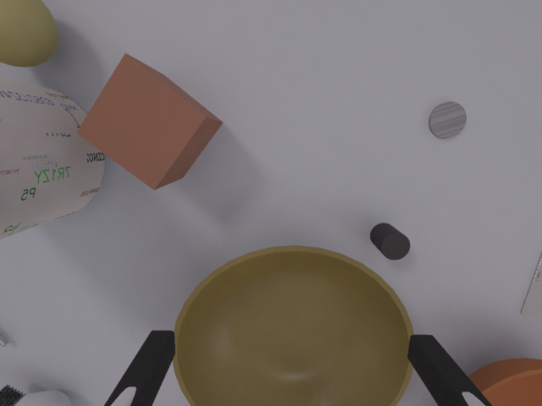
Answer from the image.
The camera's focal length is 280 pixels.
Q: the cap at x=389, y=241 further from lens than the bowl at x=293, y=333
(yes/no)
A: No
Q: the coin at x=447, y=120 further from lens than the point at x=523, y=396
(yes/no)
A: No
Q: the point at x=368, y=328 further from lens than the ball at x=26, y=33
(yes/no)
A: Yes
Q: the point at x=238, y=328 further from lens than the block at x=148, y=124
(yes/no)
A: Yes
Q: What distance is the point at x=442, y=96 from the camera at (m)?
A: Looks like 0.154 m.
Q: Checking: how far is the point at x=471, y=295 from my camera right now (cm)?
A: It's about 18.0 cm away.
